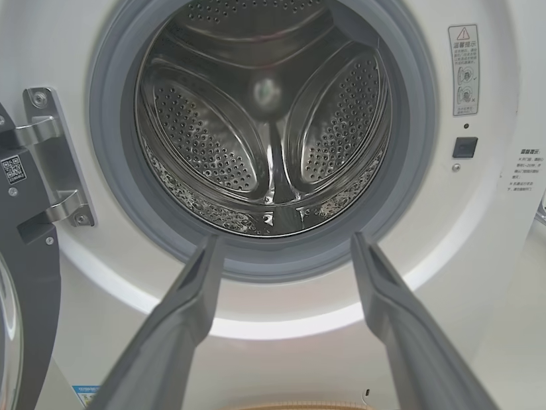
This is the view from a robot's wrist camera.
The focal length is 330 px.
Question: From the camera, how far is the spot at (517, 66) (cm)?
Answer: 25.3 cm

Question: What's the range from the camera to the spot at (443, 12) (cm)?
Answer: 24.7 cm

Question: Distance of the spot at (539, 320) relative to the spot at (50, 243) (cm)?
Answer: 90.4 cm

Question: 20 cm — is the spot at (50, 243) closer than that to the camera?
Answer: No

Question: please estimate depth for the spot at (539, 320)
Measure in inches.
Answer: 27.3 in

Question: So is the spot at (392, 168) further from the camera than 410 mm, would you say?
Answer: No

